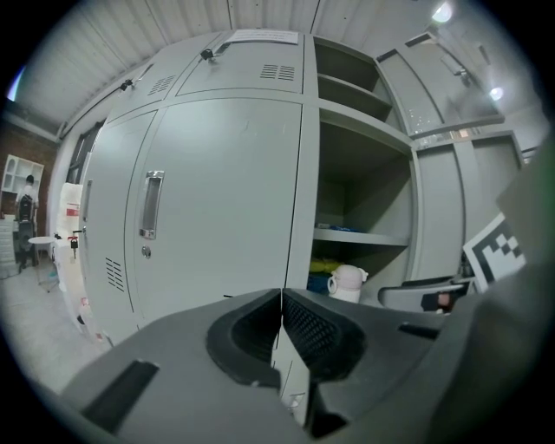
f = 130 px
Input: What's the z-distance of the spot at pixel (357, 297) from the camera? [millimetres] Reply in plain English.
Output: I'd estimate 232 millimeters.
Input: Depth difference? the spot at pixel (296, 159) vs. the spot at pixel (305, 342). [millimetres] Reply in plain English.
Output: Just about 103 millimeters.
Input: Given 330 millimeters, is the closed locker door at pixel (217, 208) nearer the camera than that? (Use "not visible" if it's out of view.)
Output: yes
